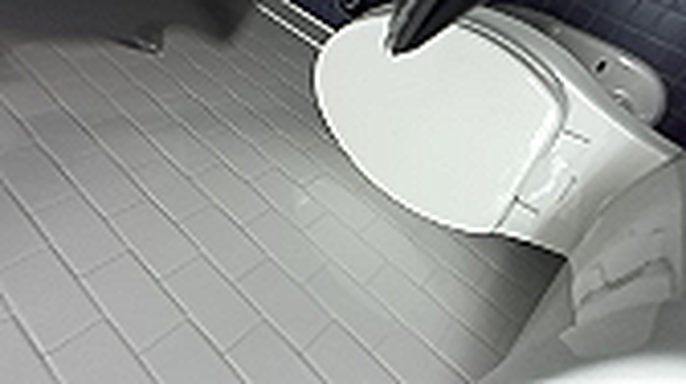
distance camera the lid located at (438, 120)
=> 60 centimetres
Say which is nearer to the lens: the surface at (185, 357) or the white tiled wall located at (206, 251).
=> the surface at (185, 357)
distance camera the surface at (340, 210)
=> 72 centimetres
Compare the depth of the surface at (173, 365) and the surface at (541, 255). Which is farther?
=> the surface at (541, 255)
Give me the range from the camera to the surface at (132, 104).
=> 78 centimetres
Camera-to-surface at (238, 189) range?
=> 70 centimetres
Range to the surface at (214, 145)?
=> 76 centimetres
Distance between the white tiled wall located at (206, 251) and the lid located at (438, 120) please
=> 44 centimetres
